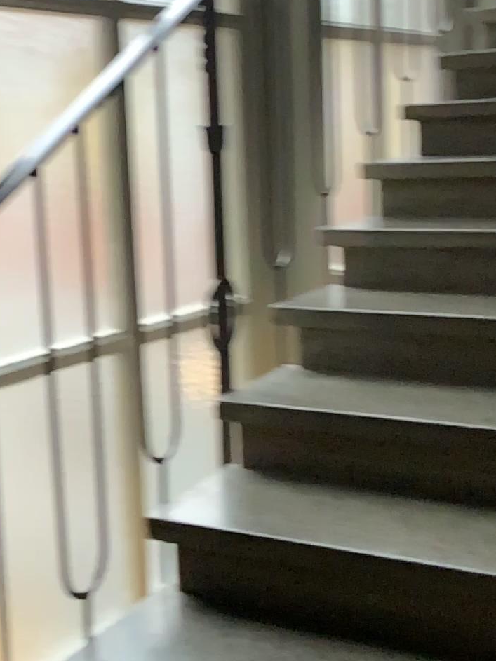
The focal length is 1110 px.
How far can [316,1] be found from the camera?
3.12m

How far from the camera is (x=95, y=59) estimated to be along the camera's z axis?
9.25 ft

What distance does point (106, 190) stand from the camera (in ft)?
7.03

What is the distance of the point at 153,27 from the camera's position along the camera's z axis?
260cm

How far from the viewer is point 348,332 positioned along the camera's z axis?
264cm

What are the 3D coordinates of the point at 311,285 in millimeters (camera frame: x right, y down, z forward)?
(174, -126, 3092)

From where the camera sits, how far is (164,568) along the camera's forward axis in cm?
225

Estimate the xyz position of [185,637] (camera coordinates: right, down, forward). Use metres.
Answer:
(-0.11, 0.54, 2.01)

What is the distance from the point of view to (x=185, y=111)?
3.22 metres

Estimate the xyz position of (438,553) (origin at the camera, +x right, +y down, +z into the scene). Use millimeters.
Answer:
(326, 384, 1995)

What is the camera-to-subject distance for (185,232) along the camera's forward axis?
10.6 feet

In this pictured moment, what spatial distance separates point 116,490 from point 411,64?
2319mm

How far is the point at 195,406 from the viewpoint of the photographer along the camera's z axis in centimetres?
254
